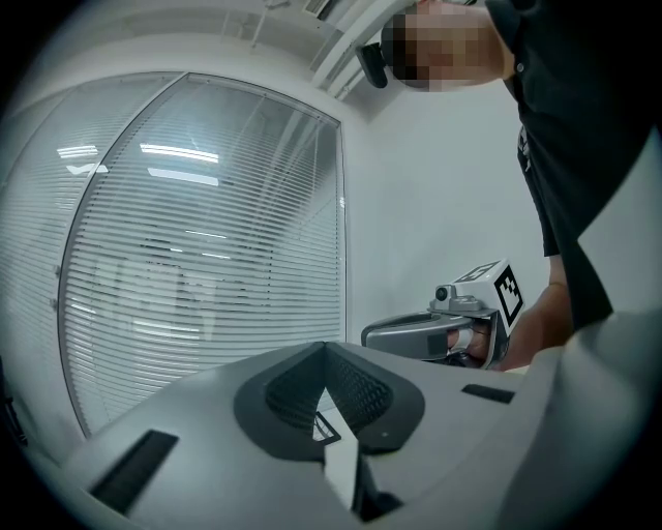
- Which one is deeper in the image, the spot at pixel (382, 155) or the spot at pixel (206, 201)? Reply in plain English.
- Looking at the spot at pixel (206, 201) and the spot at pixel (382, 155), the one further back is the spot at pixel (382, 155).
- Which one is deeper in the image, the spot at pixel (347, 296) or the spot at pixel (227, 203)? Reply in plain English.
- Looking at the spot at pixel (227, 203) and the spot at pixel (347, 296), the one further back is the spot at pixel (347, 296).
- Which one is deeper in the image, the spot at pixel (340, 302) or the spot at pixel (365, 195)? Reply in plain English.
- Looking at the spot at pixel (365, 195) and the spot at pixel (340, 302), the one further back is the spot at pixel (365, 195).
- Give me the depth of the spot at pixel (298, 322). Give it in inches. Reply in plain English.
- Relative to the camera, the spot at pixel (298, 322) sits at a depth of 21.2 in.
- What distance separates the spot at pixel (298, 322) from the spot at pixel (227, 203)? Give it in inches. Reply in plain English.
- distance from the spot at pixel (298, 322) to the spot at pixel (227, 203) is roughly 19.5 in
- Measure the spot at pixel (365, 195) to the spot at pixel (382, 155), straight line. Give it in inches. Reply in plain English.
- The actual distance between the spot at pixel (365, 195) and the spot at pixel (382, 155) is close to 16.0 in.
